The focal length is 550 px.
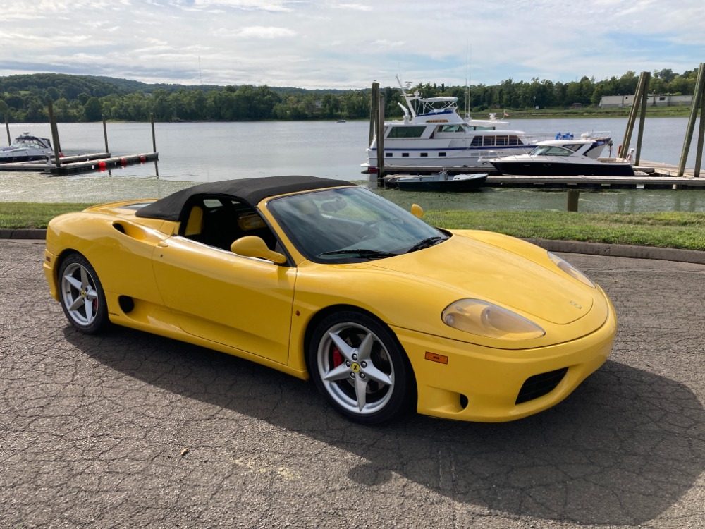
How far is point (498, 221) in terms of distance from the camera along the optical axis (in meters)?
9.23

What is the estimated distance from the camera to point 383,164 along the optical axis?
81.8ft

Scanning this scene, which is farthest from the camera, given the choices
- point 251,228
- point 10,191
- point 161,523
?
point 10,191

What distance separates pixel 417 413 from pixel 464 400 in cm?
48

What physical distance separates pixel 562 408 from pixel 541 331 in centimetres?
74

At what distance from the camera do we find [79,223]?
4.34 m

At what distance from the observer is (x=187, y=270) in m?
3.59

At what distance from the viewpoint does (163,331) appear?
382 centimetres

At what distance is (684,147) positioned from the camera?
22547 mm

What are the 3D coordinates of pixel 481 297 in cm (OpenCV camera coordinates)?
(67, 17, 290)

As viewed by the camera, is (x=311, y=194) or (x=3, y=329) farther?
(x=3, y=329)

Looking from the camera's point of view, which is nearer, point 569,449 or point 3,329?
point 569,449

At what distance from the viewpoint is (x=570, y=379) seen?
2773 mm

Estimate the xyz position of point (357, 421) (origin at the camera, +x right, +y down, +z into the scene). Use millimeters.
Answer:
(29, 855, 3016)

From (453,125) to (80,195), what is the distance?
1788 centimetres

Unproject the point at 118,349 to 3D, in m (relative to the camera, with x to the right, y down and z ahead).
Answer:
(-1.74, 0.63, 4.11)

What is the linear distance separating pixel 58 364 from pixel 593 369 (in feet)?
11.4

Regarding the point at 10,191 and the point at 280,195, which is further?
the point at 10,191

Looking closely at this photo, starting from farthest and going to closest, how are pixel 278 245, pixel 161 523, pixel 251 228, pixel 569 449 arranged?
pixel 251 228, pixel 278 245, pixel 569 449, pixel 161 523

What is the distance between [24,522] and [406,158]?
28.0m

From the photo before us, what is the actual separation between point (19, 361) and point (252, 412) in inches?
76.0

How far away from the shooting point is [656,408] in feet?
10.4

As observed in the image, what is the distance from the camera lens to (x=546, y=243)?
751cm
